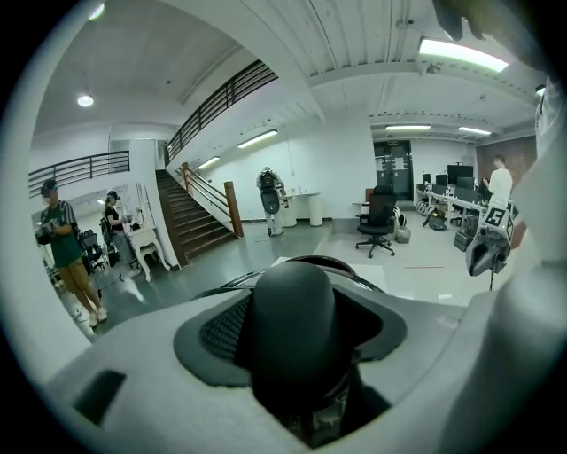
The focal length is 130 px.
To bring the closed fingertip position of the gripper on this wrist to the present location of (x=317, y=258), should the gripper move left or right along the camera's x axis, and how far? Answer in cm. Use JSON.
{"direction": "right", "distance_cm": 7.5}

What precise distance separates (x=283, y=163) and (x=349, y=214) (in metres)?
2.110

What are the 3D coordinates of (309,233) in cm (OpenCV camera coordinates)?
(43.8, 17.7, 263.7)

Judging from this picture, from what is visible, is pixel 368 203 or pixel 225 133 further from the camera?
pixel 225 133

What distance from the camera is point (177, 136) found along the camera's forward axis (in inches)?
133.90

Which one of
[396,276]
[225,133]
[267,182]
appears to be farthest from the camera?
[225,133]

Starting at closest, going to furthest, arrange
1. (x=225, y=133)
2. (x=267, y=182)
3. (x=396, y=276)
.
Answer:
(x=396, y=276), (x=267, y=182), (x=225, y=133)

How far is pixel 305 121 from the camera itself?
274.9cm

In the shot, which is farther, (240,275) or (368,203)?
(368,203)

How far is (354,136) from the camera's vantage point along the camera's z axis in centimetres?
242.2

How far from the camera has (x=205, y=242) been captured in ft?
8.035

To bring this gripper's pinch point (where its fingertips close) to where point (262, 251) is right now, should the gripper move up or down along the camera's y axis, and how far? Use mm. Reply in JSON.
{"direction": "down", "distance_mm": 379}

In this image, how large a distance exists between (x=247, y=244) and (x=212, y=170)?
3.872 metres

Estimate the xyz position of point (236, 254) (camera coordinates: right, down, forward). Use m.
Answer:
(-0.841, 0.486, 2.111)

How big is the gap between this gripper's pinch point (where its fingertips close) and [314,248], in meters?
1.906

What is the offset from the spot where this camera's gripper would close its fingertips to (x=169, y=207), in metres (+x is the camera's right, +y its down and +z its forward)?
(-1.820, -0.312, 1.545)

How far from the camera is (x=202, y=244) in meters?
2.359

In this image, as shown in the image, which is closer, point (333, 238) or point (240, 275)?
point (240, 275)

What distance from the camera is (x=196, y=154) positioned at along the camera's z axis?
339.3 centimetres

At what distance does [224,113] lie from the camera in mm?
2196

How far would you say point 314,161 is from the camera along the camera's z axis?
2970mm

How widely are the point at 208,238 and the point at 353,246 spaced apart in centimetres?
293.1

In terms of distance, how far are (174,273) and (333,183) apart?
353.5 centimetres

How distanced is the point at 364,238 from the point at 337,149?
2.048 m

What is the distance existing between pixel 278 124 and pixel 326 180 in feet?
6.121

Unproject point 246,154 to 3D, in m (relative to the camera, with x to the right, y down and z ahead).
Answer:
(-1.246, -2.135, 3.705)

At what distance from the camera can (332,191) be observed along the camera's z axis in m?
2.997
